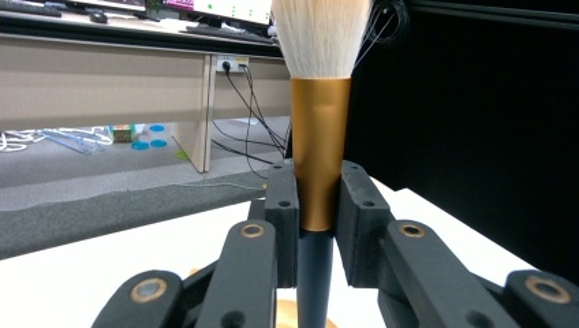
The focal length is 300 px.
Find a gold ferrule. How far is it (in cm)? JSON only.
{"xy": [320, 96], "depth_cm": 8.5}
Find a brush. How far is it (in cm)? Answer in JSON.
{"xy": [320, 23], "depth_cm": 7.7}
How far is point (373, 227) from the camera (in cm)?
7.9
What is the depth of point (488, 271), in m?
0.395
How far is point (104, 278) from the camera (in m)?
0.306
